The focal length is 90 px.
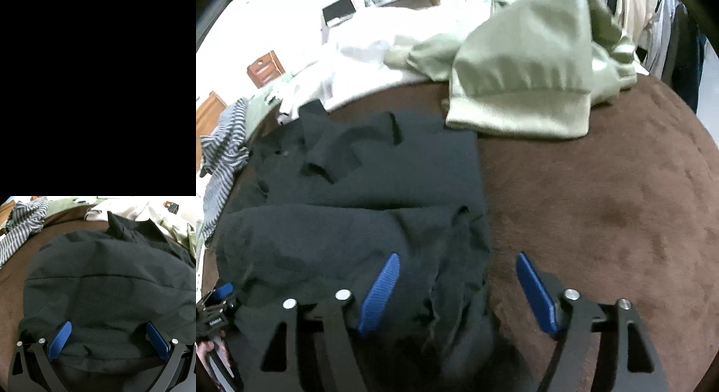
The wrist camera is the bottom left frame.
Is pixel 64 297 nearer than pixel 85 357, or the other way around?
pixel 85 357

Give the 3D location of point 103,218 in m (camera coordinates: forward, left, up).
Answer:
(0.310, -0.016, 0.336)

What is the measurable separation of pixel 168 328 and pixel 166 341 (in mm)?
43

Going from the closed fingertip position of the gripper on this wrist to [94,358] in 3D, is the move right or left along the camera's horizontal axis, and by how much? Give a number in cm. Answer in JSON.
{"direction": "left", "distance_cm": 1.9}

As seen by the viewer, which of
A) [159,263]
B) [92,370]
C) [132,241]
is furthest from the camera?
[132,241]

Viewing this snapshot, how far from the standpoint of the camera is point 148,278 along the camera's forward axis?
0.324 ft

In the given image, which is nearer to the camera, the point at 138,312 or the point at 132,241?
the point at 138,312

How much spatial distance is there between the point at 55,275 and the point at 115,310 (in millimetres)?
99

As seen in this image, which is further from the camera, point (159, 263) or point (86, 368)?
point (159, 263)

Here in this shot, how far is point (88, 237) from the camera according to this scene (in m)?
0.18

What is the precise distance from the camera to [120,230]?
0.17m

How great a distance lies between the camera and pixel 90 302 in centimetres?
10.7

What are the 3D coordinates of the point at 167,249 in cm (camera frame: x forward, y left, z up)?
(18.0, -19.1, 12.7)

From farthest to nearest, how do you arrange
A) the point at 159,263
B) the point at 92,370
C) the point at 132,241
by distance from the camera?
the point at 132,241 → the point at 159,263 → the point at 92,370

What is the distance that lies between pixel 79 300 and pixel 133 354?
0.09m

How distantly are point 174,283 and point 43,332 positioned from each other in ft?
0.66

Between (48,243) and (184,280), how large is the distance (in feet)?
0.92

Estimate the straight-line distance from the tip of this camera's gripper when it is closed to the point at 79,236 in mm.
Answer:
185

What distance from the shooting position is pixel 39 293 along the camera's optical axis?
123 millimetres

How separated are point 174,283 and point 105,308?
0.350ft

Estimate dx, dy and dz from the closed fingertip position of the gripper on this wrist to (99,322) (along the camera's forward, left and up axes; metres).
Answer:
(-0.027, 0.011, 0.005)

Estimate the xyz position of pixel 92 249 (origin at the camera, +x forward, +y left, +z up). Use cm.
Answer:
(11.7, 0.8, 6.0)

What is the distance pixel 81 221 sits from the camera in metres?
0.33

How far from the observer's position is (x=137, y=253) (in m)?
0.11

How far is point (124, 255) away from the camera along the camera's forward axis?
104mm

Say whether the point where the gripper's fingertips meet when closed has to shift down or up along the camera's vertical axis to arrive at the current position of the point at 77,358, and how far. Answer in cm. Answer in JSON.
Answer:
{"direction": "down", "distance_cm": 4.0}

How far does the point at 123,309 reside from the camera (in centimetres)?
9.8
